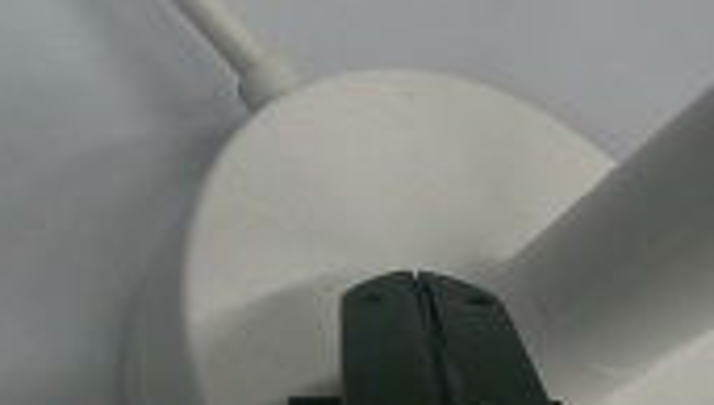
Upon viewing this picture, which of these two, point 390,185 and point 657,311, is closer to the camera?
point 657,311

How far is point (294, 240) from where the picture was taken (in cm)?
11.9

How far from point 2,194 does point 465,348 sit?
8.3 centimetres

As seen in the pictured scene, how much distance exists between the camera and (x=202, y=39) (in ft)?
0.574

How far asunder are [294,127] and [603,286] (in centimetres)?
4.9

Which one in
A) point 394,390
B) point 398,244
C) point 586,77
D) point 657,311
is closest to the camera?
point 394,390

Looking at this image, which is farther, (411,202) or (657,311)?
(411,202)

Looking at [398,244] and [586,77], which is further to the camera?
[586,77]

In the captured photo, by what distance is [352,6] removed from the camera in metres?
0.204

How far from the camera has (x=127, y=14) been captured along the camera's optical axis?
0.556 feet

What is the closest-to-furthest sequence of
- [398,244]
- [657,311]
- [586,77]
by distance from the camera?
[657,311] < [398,244] < [586,77]

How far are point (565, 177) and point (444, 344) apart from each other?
0.071m

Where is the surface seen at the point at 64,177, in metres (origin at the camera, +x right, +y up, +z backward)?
(-0.046, 0.004, -0.143)

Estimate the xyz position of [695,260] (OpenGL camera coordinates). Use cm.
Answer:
(3.6, -0.6, -9.6)

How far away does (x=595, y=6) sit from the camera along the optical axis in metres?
0.255

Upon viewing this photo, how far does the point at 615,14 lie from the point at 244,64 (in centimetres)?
14.1

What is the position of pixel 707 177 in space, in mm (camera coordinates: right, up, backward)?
(35, 2, -92)

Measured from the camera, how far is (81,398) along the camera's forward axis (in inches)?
4.88

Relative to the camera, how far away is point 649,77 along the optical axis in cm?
24.9

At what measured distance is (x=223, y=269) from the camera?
0.366ft

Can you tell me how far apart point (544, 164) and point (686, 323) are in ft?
0.167

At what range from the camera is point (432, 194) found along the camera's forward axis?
0.442 ft

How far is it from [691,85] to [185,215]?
0.605 ft
